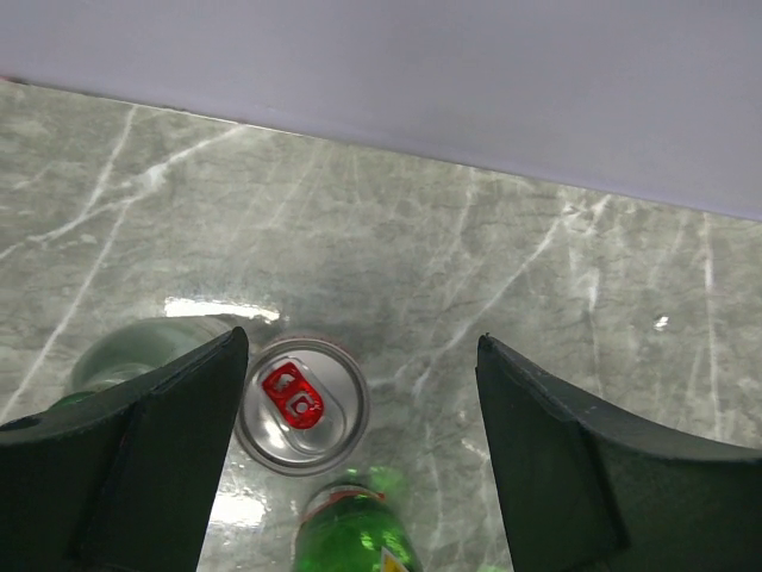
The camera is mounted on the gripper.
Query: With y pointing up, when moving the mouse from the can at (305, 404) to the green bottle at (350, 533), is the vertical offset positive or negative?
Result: negative
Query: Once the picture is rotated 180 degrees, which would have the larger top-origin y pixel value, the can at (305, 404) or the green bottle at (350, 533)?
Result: the can
